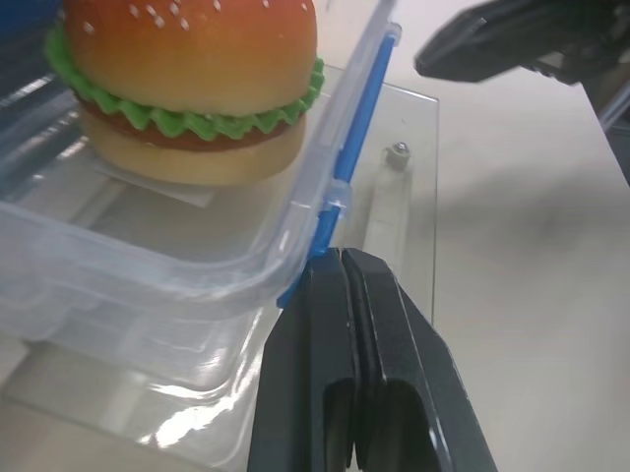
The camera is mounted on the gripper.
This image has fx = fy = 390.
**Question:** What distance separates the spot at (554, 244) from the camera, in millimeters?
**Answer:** Depth: 205 mm.

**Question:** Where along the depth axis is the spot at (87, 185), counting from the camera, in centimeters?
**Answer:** Its depth is about 17.5 cm.

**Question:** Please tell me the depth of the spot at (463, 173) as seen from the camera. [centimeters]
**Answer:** Close to 23.1 cm.

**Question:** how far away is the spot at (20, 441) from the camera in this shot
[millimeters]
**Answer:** About 117 mm from the camera.

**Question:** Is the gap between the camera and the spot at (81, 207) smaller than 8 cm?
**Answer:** Nope.

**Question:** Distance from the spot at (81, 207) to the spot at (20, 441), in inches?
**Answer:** It comes to 3.7 in.

